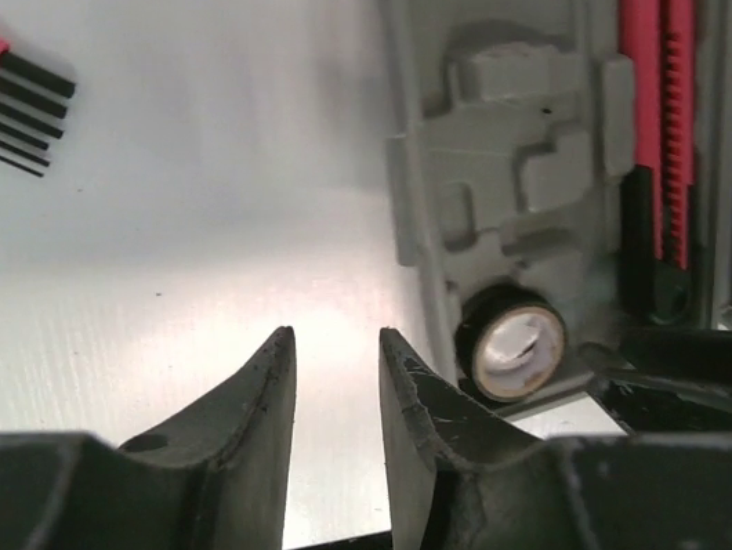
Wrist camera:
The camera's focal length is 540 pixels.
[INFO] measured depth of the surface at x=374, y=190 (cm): 19.7
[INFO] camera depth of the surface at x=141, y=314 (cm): 18.7
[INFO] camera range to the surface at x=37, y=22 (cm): 15.3
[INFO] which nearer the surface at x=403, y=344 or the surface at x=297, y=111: surface at x=403, y=344
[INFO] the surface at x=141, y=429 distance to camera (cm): 20.0
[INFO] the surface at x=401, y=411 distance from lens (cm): 9.0
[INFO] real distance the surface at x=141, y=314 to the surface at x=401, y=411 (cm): 13.0
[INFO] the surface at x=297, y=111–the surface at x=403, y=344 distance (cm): 9.4
